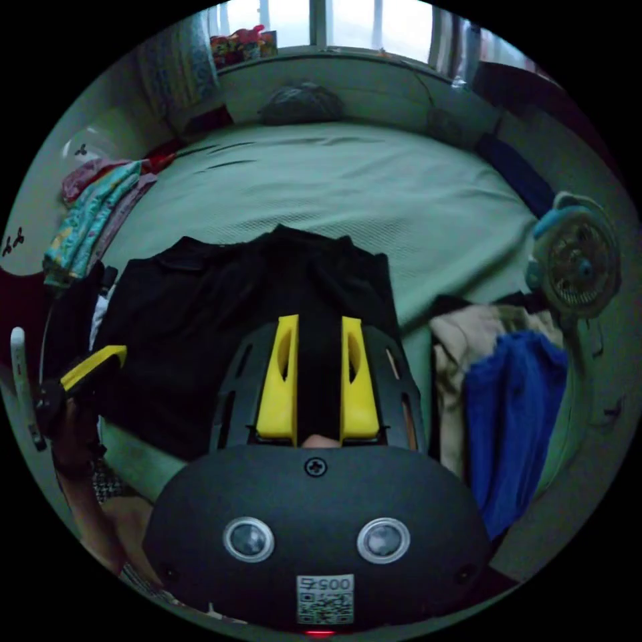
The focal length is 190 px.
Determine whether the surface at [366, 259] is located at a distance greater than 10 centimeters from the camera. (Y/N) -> Y.
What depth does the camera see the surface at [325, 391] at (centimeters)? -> 19.5 centimeters.
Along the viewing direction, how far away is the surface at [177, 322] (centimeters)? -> 21.7 centimeters.
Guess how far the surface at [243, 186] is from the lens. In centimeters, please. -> 34.4 centimeters.
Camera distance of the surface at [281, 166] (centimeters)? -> 37.8 centimeters.
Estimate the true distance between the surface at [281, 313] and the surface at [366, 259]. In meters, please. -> 0.143 meters.
